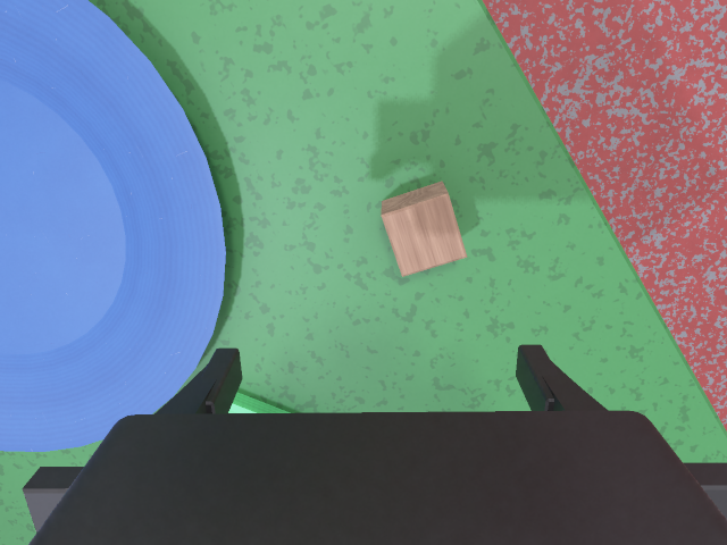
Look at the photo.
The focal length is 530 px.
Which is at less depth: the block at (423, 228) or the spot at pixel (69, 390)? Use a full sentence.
Of the block at (423, 228) and the spot at pixel (69, 390), the one in front from the camera's view is the block at (423, 228).
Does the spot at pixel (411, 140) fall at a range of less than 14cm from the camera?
no
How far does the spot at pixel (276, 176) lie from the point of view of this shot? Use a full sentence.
The depth of the spot at pixel (276, 176) is 24.2cm.
